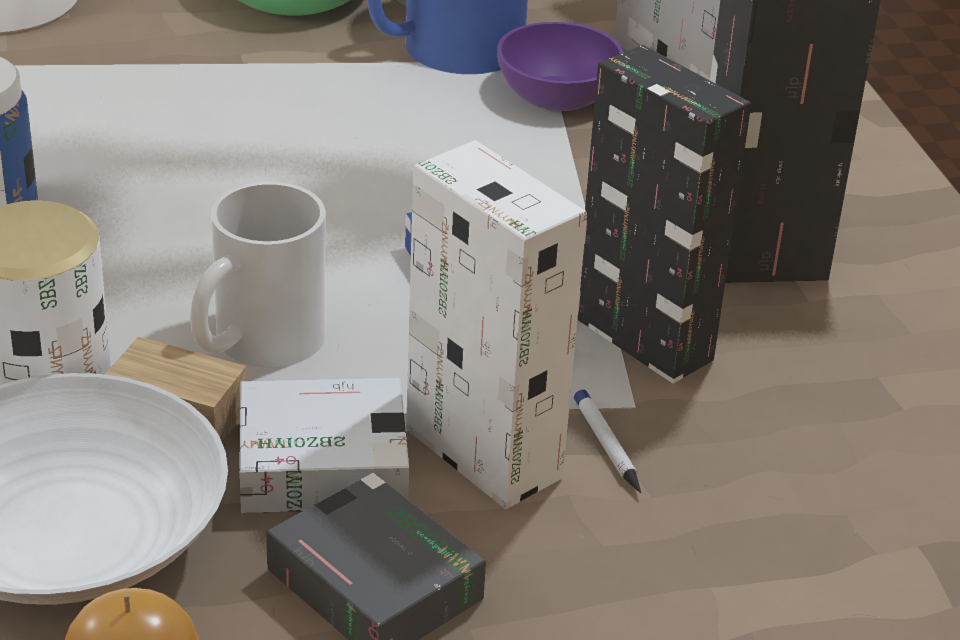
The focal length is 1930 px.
distance camera the surface at column 665, row 327
The camera is 113.0 cm from the surface at column 665, row 327.
distance camera the box located at column 492, row 320
The camera is 99.1 cm from the box located at column 492, row 320.
distance camera the can located at column 50, row 292
The camera is 103.1 cm from the can located at column 50, row 292.
distance camera the surface at column 203, row 394
The camera is 106.8 cm from the surface at column 203, row 394.
distance camera the surface at column 414, row 419
The camera is 108.8 cm from the surface at column 414, row 419.
